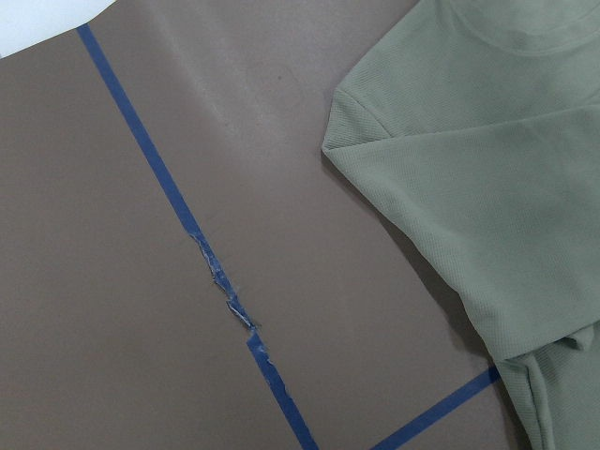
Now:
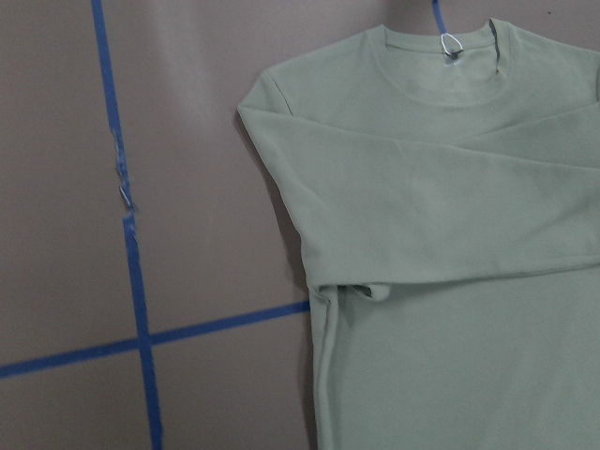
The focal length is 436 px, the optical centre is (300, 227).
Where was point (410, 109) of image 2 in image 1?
[524, 70]
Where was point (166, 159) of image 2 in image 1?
[266, 249]
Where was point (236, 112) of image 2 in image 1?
[323, 156]
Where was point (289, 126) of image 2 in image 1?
[392, 150]
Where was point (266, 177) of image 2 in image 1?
[389, 227]
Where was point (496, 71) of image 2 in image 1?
out of view
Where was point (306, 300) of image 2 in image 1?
[490, 367]
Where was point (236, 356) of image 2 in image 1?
out of view
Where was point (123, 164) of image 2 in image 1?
[220, 273]
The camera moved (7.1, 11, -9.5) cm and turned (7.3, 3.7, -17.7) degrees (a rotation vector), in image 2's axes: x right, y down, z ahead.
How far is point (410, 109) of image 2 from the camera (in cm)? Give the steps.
Same point in image 1: (524, 70)
Lens distortion: small
Without the rotation = (524, 70) rotated by (-7.3, -3.7, 17.7) degrees = (511, 199)
Parallax in x = 511 - 410 = 101 px
Pixels from centre = 511 - 300 = 211 px
Depth = (focal length × move right - pixels from centre × move ahead) / parallax = (436 × 7.1 - 211 × (-9.5)) / 101 = (3095.6 - (-2004.5)) / 101 = 5100.1 / 101 = 50.5 cm
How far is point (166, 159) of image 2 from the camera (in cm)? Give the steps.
Same point in image 1: (266, 249)
Lens distortion: small
Without the rotation = (266, 249) rotated by (-7.3, -3.7, 17.7) degrees = (223, 289)
Parallax in y = 289 - 159 = 130 px
Pixels from centre = 289 - 227 = 62 px
Depth = (focal length × move down - pixels from centre × move ahead) / parallax = (436 × 11 - 62 × (-9.5)) / 130 = (4796 - (-589)) / 130 = 5385 / 130 = 41.4 cm
